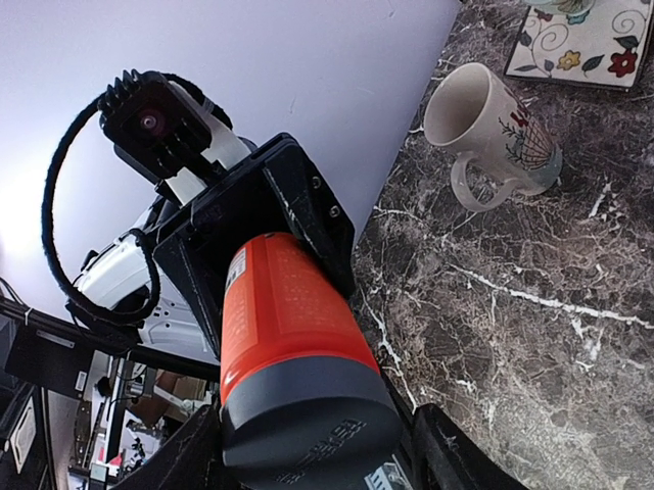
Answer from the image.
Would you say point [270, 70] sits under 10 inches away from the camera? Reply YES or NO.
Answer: NO.
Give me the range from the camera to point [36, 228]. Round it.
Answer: 21 inches.
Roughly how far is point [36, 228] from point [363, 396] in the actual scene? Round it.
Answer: 29 inches.
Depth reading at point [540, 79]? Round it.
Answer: 13 inches.
